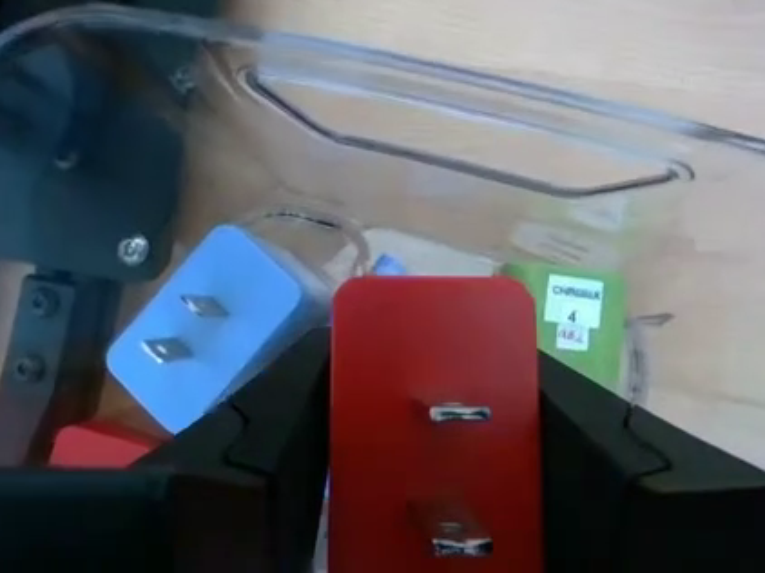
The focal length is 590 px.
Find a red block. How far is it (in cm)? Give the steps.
Pixel: (430, 376)
Edges: (329, 424), (539, 424)
Size in pixels = 539 - 329 = 210 px
True size ~ 2.8 cm
Depth = focal length * true size / size in pixels = 590 * 2.8 / 210 = 7.9 cm
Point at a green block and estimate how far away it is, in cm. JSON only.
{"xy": [566, 309], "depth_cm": 14.9}
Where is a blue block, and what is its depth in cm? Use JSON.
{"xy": [213, 329], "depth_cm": 13.9}
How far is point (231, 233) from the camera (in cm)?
14.1
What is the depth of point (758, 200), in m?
0.180
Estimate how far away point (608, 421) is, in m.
0.070
